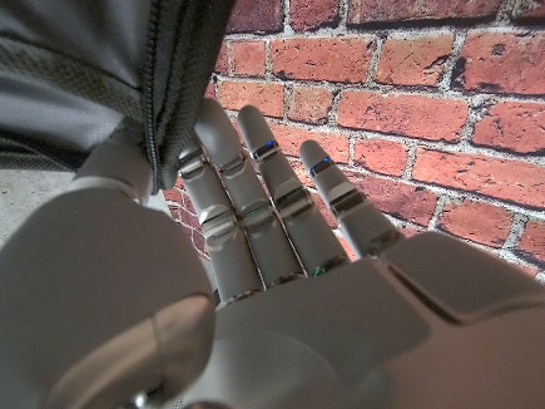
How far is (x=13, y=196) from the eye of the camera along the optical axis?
0.730 m

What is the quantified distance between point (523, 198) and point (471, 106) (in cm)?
14.0

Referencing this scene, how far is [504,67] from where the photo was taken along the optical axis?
0.363m

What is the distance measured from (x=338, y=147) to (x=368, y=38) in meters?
0.163

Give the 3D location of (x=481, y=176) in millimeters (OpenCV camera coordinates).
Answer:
(299, -36, 428)

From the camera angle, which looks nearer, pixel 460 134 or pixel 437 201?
pixel 460 134

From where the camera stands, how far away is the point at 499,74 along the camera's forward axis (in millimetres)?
368

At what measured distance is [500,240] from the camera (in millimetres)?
446

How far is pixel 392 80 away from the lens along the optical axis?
1.421 ft

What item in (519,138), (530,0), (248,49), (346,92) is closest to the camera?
(530,0)

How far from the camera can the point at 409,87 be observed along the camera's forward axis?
425 mm

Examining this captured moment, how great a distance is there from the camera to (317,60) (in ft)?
1.591

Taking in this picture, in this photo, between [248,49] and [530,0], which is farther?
[248,49]

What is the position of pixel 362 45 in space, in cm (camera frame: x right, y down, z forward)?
(13.3, -21.8, 43.8)

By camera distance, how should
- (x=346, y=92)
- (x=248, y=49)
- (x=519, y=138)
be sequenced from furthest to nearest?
(x=248, y=49), (x=346, y=92), (x=519, y=138)

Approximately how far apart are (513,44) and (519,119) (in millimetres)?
83

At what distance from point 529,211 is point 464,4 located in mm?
267

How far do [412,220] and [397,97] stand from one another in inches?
7.79

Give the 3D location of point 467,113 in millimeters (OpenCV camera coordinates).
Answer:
(262, -112, 402)

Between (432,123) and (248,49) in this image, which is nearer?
(432,123)

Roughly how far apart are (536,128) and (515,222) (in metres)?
0.125

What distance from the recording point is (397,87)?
43.3cm

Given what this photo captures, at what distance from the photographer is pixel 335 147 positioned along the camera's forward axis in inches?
20.95
